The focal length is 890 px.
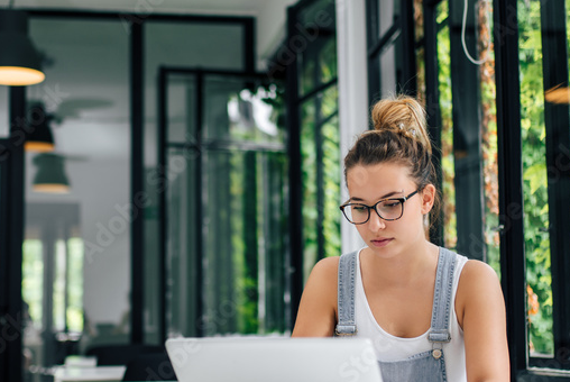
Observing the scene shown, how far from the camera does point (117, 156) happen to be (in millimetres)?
6290

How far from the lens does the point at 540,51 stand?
2.54 m

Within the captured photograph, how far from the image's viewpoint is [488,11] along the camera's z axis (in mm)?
2910

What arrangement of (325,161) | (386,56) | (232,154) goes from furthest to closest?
1. (232,154)
2. (325,161)
3. (386,56)

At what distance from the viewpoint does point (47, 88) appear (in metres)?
6.26

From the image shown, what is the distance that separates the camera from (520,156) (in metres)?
2.63

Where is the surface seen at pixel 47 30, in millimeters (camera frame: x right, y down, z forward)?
(-1709, -1151, 6343)

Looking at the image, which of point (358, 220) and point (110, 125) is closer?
point (358, 220)

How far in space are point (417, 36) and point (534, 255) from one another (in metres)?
1.29

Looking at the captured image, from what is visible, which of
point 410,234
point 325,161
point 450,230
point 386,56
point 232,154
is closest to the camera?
point 410,234

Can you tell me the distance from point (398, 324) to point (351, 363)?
723 mm

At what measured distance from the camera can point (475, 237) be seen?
3.05 meters

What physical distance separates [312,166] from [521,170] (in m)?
2.57

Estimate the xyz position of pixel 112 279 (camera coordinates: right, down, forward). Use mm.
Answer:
(-1213, 620, 6211)

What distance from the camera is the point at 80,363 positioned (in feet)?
14.3

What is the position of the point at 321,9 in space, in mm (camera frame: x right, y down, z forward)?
(210, -1049, 5165)

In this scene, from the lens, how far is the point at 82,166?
20.4 ft

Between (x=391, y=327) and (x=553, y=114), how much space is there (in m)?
1.00

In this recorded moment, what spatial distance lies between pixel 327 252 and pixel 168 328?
1687 millimetres

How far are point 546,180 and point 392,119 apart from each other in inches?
27.2

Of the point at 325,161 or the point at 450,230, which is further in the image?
the point at 325,161

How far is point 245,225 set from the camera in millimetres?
5915
